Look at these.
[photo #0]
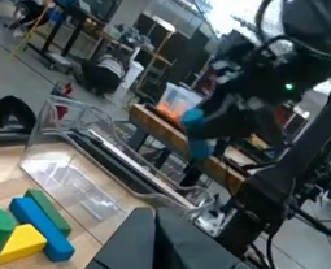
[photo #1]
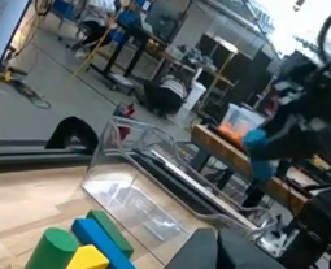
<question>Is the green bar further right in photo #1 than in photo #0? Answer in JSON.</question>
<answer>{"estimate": "yes"}</answer>
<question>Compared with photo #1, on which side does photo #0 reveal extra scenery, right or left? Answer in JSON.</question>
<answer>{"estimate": "right"}</answer>
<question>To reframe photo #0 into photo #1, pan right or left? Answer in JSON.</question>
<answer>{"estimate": "left"}</answer>
